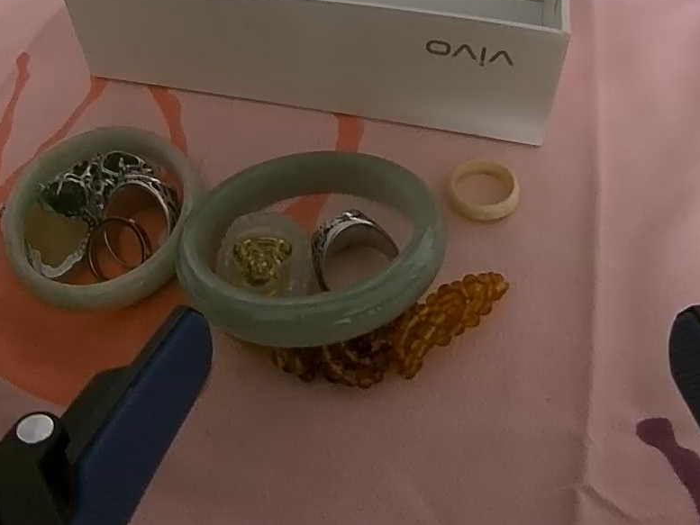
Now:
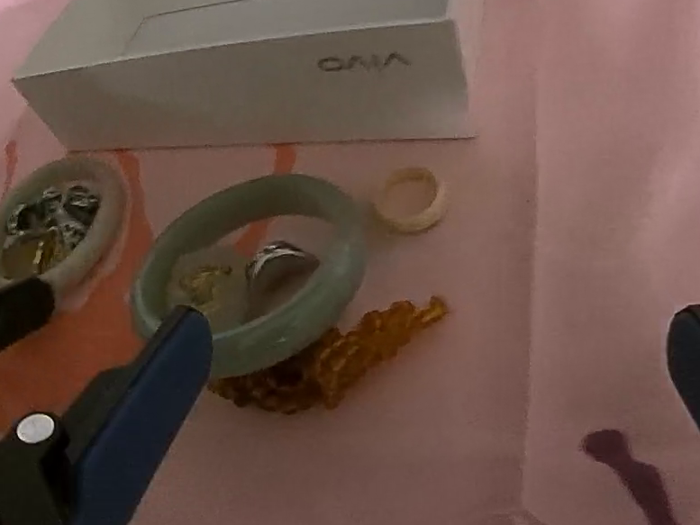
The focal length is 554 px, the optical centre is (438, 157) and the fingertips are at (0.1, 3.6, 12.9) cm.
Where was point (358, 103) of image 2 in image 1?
[437, 90]
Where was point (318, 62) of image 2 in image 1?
[426, 43]
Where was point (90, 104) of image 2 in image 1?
[139, 31]
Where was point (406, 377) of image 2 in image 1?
[480, 356]
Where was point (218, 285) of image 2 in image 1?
[280, 253]
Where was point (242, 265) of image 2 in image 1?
[306, 234]
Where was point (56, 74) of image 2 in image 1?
out of view
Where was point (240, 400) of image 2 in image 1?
[308, 373]
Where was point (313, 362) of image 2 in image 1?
[396, 332]
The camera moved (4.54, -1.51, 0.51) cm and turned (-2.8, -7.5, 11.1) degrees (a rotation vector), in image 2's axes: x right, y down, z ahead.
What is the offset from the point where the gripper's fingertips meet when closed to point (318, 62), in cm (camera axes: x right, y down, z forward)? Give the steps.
Same point in image 1: (426, 43)
Lens distortion: small
Without the rotation = (426, 43) rotated by (2.8, 7.5, -11.1) degrees = (474, 12)
Disparity in x = 474 - 318 = 156 px
Pixels from centre = 474 - 438 = 36 px
Depth = (focal length × move right - pixels from centre × move ahead) / disparity = (554 × 4.54 - 36 × 0.51) / 156 = (2515.16 - 18.36) / 156 = 2496.8 / 156 = 16.0 cm
Right of the camera = (x - centre x) × depth / focal length = (318 - 438) × 16.0 / 554 = -3.5 cm
Down from the camera = (y - centre y) × depth / focal length = (62 - 157) × 16.0 / 554 = -2.7 cm
From the fingertips = (right, down, depth) - fingertips = (-3.5, -2.7, 16.0) - (0.1, 3.6, 12.9) = (-3.6, -6.3, 3.1) cm
If I closed now, would that point be between the fingertips? no
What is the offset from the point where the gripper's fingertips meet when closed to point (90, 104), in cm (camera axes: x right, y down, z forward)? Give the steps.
Same point in image 1: (139, 31)
Lens distortion: too large to triangulate
Depth ≈ 18.4 cm
Right of the camera ≈ -13.5 cm
Down from the camera ≈ -2.0 cm
From the fingertips = (right, down, depth) - fingertips = (-13.5, -2.0, 18.4) - (0.1, 3.6, 12.9) = (-13.6, -5.6, 5.5) cm
If I closed now, would that point be between the fingertips? no
